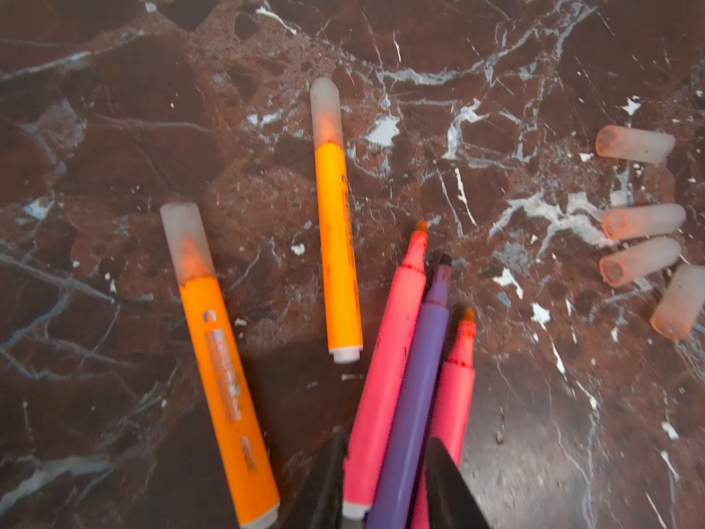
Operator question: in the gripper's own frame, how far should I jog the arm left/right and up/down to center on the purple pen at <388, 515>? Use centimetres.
Move 0.2 cm to the right and 4.8 cm down.
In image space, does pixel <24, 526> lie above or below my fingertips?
In the photo, pixel <24, 526> is below the fingertips.
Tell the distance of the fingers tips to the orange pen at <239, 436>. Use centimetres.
Something like 6.8 cm.
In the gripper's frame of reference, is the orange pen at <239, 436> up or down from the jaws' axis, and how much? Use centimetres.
Shift 2.3 cm down.
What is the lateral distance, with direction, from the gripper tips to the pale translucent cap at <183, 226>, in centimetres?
Roughly 9.2 cm to the left.
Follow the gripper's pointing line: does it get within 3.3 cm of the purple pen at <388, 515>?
no
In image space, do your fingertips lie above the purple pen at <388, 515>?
Yes.
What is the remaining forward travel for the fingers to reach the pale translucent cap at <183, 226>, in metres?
0.079 m along the approach axis.
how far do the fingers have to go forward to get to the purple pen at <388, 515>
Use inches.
I'd say 0.4 in.
